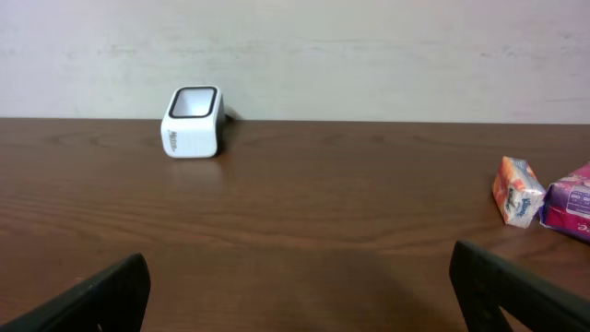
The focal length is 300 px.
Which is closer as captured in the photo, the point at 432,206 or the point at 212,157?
the point at 432,206

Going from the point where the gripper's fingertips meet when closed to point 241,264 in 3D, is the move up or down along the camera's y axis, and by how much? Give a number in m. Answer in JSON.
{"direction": "down", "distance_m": 0.066}

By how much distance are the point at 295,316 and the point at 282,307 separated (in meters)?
0.01

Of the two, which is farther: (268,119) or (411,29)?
(268,119)

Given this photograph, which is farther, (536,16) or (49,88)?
(49,88)

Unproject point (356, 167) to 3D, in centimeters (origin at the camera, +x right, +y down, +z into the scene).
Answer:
(9.8, 0.4, 45.7)

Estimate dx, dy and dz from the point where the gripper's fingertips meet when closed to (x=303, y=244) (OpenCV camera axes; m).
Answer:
(0.013, 0.052, 0.230)

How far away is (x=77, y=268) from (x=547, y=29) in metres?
0.76

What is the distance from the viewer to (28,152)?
1.715 feet

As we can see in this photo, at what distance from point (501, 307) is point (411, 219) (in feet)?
0.98

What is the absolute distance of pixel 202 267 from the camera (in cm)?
30.1

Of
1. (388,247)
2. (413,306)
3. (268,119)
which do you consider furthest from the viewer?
(268,119)

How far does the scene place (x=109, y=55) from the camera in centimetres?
57.8

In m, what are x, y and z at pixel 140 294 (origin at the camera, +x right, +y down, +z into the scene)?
(-0.045, 0.038, 0.087)

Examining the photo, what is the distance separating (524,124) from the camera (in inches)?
22.68

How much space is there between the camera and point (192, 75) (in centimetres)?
58.3

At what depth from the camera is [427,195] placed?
1.293 feet

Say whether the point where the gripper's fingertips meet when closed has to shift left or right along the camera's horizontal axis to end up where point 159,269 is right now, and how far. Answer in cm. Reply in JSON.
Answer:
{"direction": "left", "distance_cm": 13.4}

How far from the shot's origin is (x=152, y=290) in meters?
0.28

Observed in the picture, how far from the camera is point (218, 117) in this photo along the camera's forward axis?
1.637 ft

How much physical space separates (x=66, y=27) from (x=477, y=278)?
2.407 feet

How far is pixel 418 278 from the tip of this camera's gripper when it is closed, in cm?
23.6

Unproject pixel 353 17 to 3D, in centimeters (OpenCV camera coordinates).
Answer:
(10.5, -25.2, 51.1)

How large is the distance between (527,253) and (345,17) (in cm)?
42.9

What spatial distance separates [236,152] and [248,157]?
27mm

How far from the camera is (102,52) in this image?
57.5 cm

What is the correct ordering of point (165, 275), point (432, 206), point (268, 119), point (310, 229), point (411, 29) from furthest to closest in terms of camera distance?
point (268, 119) → point (411, 29) → point (432, 206) → point (310, 229) → point (165, 275)
